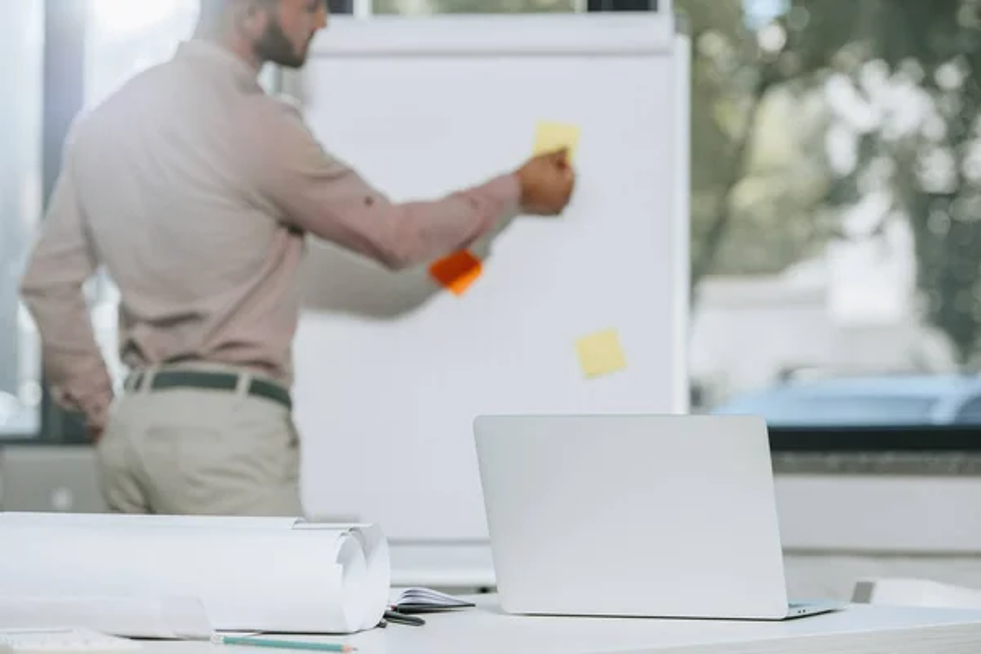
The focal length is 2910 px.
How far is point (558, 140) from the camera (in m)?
5.381
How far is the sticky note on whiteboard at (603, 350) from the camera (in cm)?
534.3
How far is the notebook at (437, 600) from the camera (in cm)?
419.0
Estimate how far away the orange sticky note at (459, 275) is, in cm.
538.5
